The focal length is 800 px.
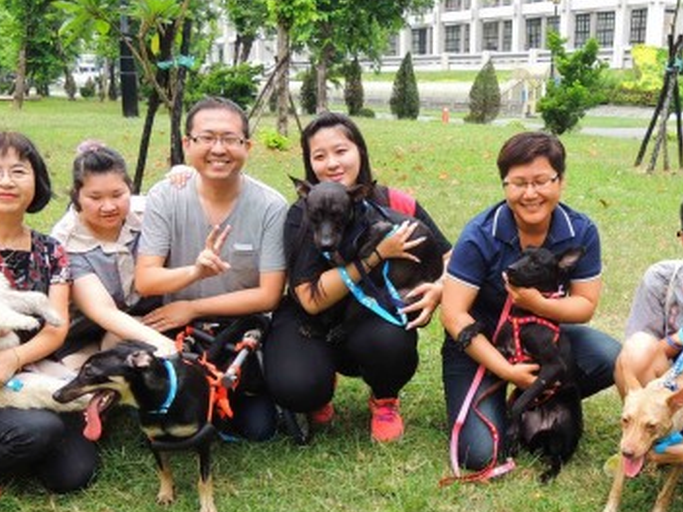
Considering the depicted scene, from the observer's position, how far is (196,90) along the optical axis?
973 inches

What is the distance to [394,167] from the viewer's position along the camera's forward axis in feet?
42.3

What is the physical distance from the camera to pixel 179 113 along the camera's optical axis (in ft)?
21.7

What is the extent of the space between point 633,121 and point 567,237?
27292 mm

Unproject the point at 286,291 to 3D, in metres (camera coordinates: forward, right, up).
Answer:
(4.11, -0.28, -0.19)

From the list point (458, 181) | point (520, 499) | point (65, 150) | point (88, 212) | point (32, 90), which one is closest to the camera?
point (520, 499)

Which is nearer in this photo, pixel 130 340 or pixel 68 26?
pixel 130 340

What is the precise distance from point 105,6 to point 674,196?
753 cm

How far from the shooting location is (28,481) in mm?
3838

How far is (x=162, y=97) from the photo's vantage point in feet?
21.9

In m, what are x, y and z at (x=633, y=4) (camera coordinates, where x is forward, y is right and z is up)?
(55.94, 20.62, 17.70)

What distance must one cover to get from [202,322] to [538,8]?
209 ft

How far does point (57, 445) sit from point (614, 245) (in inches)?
232

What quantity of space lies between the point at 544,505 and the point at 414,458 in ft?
2.45

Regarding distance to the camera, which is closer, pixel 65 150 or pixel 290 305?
pixel 290 305

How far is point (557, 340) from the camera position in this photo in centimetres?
367

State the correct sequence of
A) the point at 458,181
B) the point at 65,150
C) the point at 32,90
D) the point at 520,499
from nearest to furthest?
the point at 520,499, the point at 458,181, the point at 65,150, the point at 32,90

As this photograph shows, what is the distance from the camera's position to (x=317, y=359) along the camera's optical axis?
396cm

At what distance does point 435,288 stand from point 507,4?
65.9m

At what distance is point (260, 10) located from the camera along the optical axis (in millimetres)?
25983

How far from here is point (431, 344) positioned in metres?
5.57

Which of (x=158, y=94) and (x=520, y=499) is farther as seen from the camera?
(x=158, y=94)

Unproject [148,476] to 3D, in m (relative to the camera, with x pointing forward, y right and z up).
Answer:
(3.88, -0.92, -1.06)
